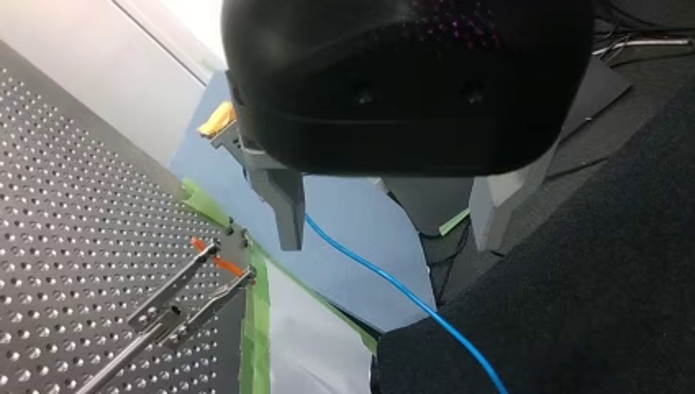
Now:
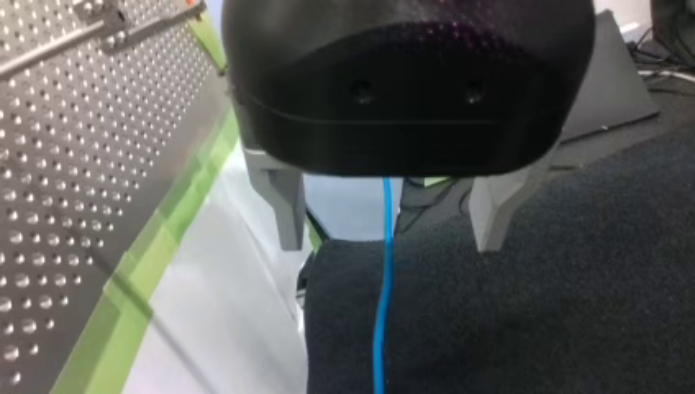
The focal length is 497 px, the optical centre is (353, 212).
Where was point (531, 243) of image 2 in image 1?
[585, 274]
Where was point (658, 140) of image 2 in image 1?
[653, 124]
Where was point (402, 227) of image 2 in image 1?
[439, 285]
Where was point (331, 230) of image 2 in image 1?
[380, 325]
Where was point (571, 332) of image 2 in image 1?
[667, 353]
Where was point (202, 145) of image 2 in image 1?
[245, 322]
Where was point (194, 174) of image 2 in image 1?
[251, 360]
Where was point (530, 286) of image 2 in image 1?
[604, 320]
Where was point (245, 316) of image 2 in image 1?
out of view
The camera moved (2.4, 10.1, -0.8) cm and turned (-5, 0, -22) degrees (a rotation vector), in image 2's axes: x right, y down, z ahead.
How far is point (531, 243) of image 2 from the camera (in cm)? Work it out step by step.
Same point in image 1: (585, 274)
Lens distortion: small
Without the rotation = (585, 274) rotated by (5, 0, 22) degrees = (550, 312)
Parallax in y = 312 - 243 = 69 px
Pixels from centre = 312 - 212 = 100 px
Depth = (focal length · move down - pixels from centre · move ahead) / parallax = (497 · 10.1 - 100 · (-0.8)) / 69 = (5019.7 - (-80)) / 69 = 5099.7 / 69 = 73.9 cm
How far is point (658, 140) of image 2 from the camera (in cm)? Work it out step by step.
Same point in image 1: (653, 124)
Lens distortion: small
Without the rotation = (653, 124) rotated by (5, 0, 22) degrees = (675, 201)
Parallax in y = 201 - 140 = 61 px
Pixels from centre = 201 - 212 = -11 px
Depth = (focal length · move down - pixels from centre · move ahead) / parallax = (497 · 10.1 - (-11) · (-0.8)) / 61 = (5019.7 - 8.8) / 61 = 5010.9 / 61 = 82.1 cm
